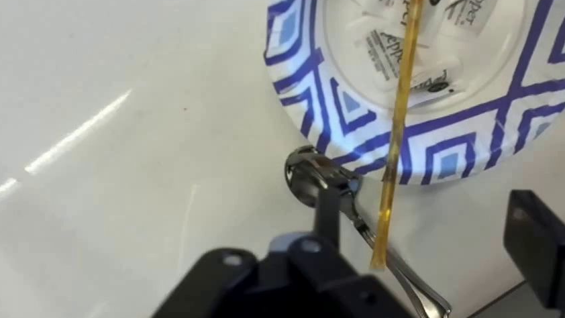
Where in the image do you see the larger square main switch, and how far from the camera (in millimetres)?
can't see any larger square main switch
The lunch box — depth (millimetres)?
not in this picture
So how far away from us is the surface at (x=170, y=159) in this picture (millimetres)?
259
